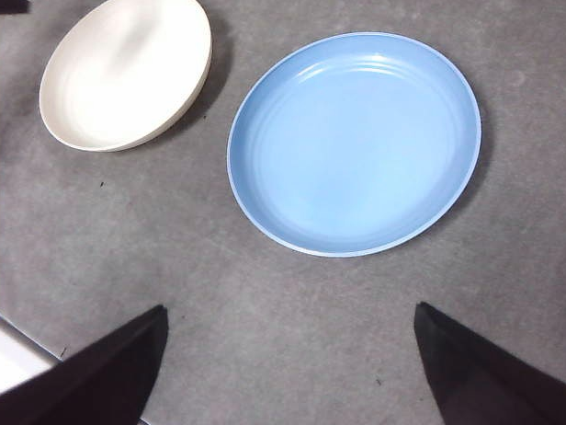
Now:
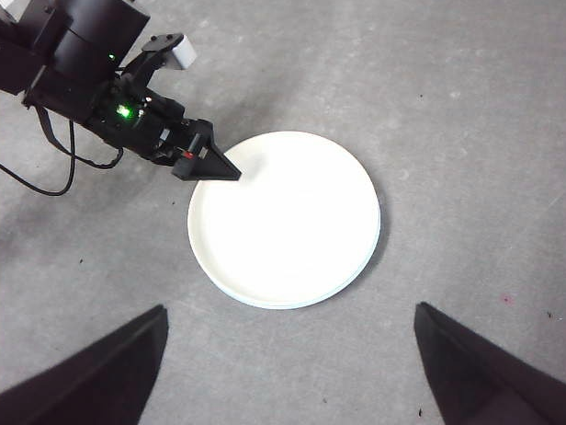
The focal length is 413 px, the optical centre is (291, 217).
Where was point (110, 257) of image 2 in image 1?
[132, 180]
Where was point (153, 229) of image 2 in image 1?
[180, 149]
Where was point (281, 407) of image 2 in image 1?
[323, 383]
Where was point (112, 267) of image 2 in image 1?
[134, 193]
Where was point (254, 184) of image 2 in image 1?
[304, 92]
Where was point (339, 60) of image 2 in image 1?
out of view
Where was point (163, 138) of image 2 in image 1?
moved
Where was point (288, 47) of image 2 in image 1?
out of view
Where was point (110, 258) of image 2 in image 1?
[132, 183]
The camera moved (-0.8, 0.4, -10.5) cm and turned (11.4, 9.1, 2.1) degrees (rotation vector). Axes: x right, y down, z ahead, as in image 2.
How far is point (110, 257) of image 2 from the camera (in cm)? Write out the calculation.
In image 1: (132, 180)
Lens distortion: small
Corrected for the turn = (132, 180) rotated by (-11.4, -9.1, -2.1) degrees = (50, 271)
Shift in x = 50 − 110 = -60 px
Pixels from centre = 50 − 291 = -241 px
Depth = (focal length × move right − pixels from centre × move ahead) / shift = (413 × (-0.8) − (-241) × (-10.5)) / (-60) = (-330.4 − 2530.5) / (-60) = -2860.9 / (-60) = 47.7 cm
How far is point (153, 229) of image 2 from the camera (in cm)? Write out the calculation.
In image 1: (180, 149)
Lens distortion: small
Corrected for the turn = (180, 149) rotated by (-11.4, -9.1, -2.1) degrees = (107, 236)
Shift in x = 107 − 153 = -46 px
Pixels from centre = 107 − 291 = -184 px
Depth = (focal length × move right − pixels from centre × move ahead) / shift = (413 × (-0.8) − (-184) × (-10.5)) / (-46) = (-330.4 − 1932) / (-46) = -2262.4 / (-46) = 49.2 cm
